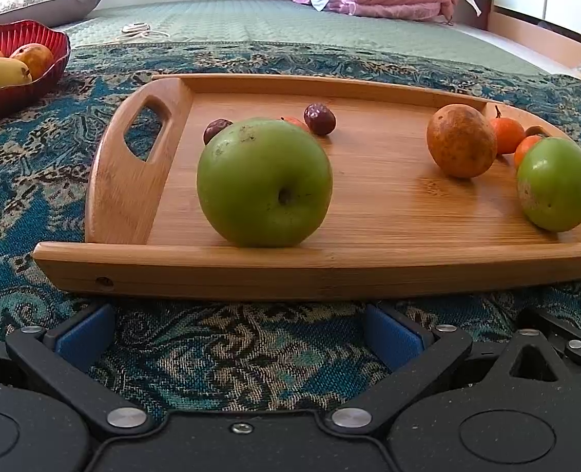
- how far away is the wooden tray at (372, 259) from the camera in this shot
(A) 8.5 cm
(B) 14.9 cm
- B
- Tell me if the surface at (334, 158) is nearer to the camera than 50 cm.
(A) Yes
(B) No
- A
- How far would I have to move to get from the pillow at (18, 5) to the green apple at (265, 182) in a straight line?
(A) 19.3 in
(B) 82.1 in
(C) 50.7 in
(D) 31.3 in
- C
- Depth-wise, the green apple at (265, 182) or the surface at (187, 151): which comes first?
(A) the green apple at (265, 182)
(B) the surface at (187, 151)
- A
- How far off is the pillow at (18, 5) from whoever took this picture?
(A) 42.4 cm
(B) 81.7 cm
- B
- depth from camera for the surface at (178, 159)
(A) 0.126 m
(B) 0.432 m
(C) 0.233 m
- C
